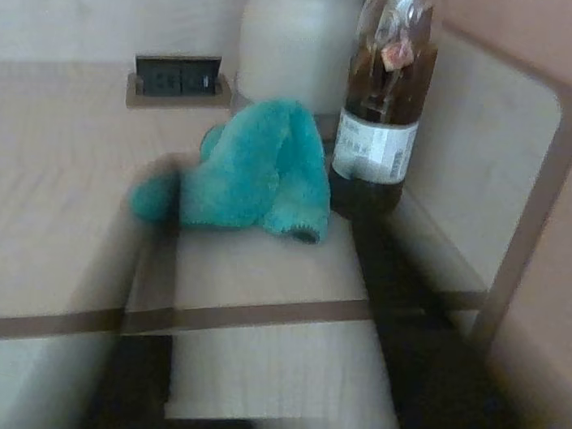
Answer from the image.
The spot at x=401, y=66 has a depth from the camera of 0.38 m.
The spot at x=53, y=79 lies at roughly 0.67 m from the camera.
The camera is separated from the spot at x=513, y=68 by 0.37 m.
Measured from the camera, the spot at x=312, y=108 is 0.53 m away.
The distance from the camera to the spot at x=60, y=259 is 0.38 m.
